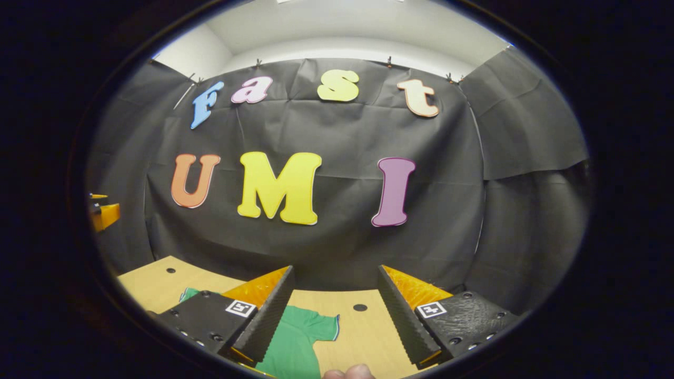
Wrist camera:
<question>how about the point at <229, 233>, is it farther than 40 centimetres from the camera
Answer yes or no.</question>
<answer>Yes.</answer>
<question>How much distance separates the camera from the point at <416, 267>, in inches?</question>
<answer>Approx. 26 inches.</answer>
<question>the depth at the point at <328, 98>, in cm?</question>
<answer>Approx. 70 centimetres.</answer>
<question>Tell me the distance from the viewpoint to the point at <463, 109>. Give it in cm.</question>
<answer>Approx. 68 centimetres.</answer>
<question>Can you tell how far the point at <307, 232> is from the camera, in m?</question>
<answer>Approx. 0.65 metres.</answer>
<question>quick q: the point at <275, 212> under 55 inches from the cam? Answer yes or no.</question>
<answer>Yes.</answer>
